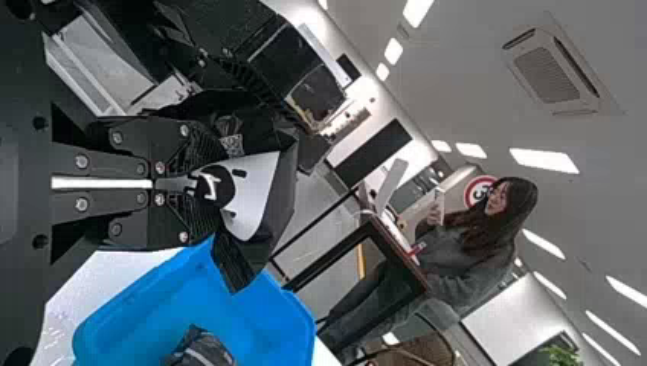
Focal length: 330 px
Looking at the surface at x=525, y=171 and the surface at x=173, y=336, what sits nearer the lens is the surface at x=173, y=336.
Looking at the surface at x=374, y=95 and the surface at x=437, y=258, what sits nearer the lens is the surface at x=437, y=258.
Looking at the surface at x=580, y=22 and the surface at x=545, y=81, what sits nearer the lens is the surface at x=580, y=22.
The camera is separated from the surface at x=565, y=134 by 10 feet.
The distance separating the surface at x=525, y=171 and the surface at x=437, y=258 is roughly 12 feet.
